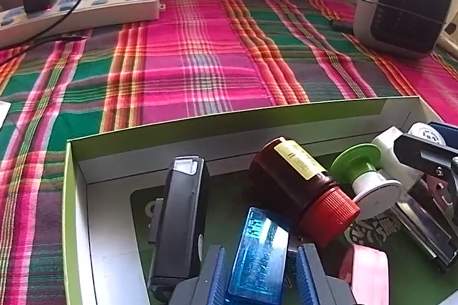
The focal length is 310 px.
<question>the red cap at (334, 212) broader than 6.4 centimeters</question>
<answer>no</answer>
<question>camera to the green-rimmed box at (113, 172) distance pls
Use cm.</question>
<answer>16.2 centimeters</answer>
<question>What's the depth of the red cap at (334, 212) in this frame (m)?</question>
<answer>0.142 meters</answer>
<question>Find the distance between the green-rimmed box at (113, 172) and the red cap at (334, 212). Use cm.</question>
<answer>11.9 centimeters</answer>
